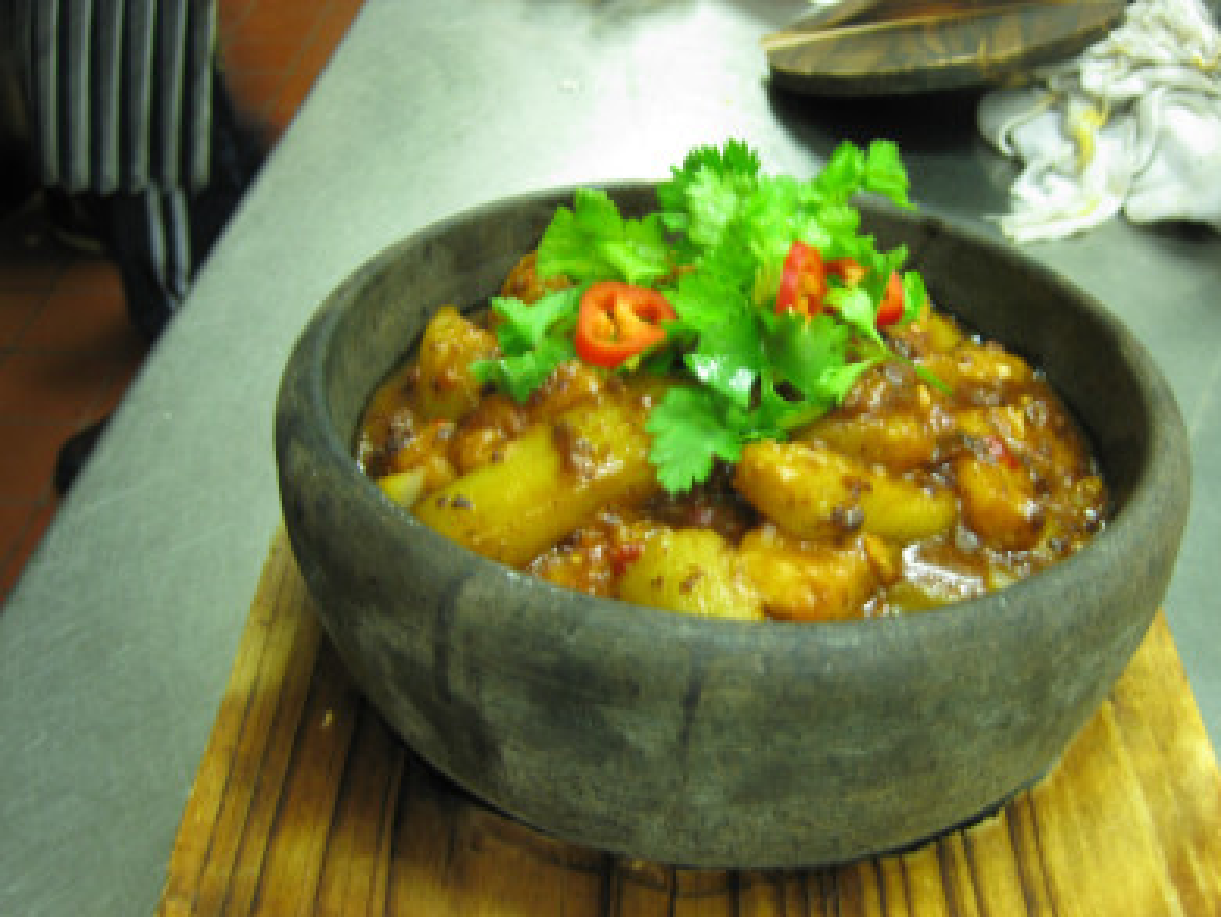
What's the span of the cilantro sprig at (724, 295) along its longest direction?
Options: 3.6 inches | 5.4 inches
3.6 inches
how wide would u say the red chili pepper at (621, 323) is
0.8 inches.
How much jaw opening does the diced potato piece at (546, 483) require?
Options: 0.9 inches | 3.5 inches | 7.0 inches | 1.7 inches
0.9 inches
Determine whether the grey clay bowl at (721, 686) is narrower than 14 inches.
Options: No | Yes
Yes
What's the distance between the red chili pepper at (621, 323) and the diced potato piece at (546, 483)?
Options: 0.3 inches | 0.9 inches | 1.5 inches | 0.6 inches
1.5 inches
